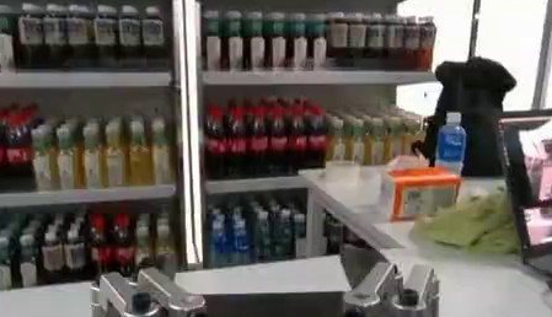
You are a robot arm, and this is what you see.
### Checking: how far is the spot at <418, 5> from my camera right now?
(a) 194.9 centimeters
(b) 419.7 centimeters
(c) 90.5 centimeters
a

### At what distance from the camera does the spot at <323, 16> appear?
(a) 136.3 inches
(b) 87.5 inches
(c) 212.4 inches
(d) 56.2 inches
d

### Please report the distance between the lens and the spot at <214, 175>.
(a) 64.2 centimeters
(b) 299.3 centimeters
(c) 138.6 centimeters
c

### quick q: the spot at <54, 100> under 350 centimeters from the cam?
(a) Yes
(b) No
a

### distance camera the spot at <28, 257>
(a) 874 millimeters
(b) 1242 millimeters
b

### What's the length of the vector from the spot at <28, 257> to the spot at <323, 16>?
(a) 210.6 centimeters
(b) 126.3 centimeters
b

